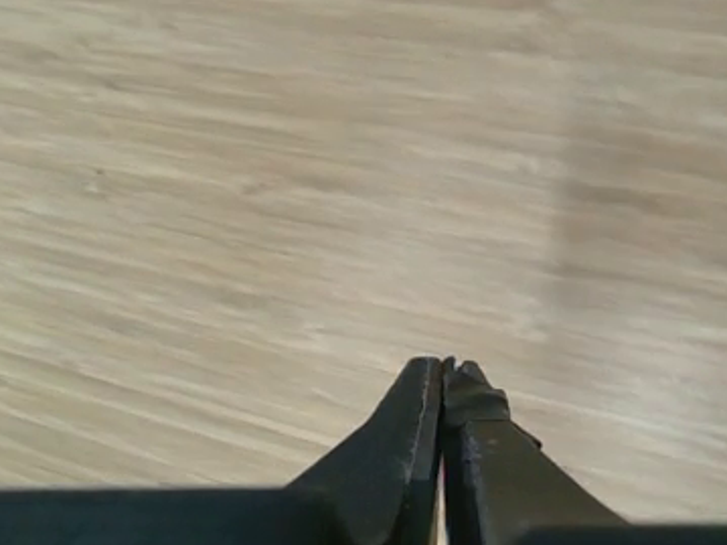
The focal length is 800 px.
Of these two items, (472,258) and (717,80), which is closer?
(717,80)

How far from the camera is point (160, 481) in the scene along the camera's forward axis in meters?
0.33

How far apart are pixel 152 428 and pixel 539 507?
0.26 metres

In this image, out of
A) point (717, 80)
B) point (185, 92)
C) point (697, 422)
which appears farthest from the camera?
point (185, 92)

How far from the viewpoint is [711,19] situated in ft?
0.66

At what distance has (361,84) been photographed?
0.25 metres

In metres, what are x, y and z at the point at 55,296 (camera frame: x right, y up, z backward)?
(-0.120, -0.010, -0.327)

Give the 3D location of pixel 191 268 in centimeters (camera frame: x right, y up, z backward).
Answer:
(-6.1, 0.1, -29.5)

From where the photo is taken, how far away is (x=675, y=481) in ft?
0.76

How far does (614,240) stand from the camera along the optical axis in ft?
0.74

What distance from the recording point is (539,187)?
232 mm

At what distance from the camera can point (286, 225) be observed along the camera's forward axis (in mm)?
273

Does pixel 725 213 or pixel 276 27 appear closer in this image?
pixel 725 213

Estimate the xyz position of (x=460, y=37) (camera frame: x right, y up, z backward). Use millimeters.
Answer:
(29, 69, -234)

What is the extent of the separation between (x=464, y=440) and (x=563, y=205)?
5.69 inches

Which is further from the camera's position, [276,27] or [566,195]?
[276,27]

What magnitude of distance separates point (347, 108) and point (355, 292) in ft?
0.20

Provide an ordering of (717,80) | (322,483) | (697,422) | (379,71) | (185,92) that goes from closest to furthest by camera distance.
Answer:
1. (322,483)
2. (717,80)
3. (697,422)
4. (379,71)
5. (185,92)

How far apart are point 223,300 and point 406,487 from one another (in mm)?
213

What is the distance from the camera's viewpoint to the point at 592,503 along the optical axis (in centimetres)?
7.8

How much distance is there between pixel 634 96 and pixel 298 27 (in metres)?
0.11

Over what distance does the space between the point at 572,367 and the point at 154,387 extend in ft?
0.54

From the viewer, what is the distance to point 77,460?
342 mm
